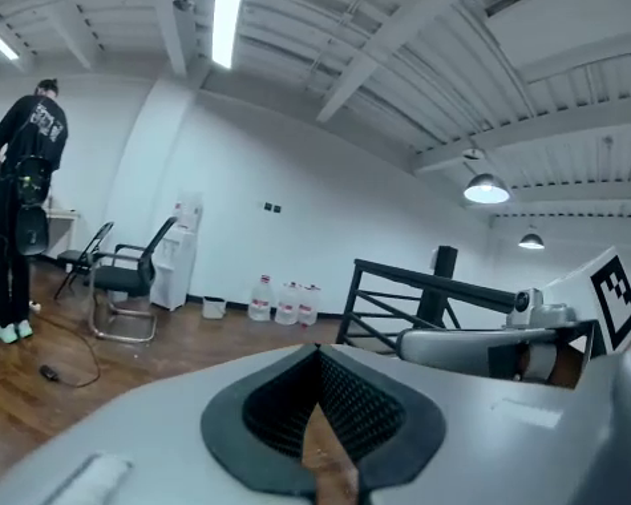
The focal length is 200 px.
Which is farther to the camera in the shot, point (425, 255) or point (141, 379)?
point (425, 255)

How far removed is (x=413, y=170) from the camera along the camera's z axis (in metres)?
2.829

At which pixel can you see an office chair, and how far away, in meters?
(132, 281), 1.064 meters

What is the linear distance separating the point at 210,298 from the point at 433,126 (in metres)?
3.295

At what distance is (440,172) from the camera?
3.063 m

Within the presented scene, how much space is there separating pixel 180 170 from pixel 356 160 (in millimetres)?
2134

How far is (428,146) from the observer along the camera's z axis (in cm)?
250.9

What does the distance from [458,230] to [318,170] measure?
3026mm

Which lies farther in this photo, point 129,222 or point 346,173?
point 346,173

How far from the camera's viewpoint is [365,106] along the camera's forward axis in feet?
6.838

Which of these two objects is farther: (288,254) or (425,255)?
(425,255)

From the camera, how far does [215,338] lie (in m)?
1.493

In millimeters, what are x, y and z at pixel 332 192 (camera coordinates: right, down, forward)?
(219, -762, 2453)

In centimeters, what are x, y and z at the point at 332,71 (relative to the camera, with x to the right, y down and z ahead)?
(19.1, -190.0, 167.1)

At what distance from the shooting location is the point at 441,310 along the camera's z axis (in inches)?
64.76

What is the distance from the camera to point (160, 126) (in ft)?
4.893

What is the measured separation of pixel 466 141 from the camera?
1993mm

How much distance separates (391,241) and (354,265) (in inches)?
27.58
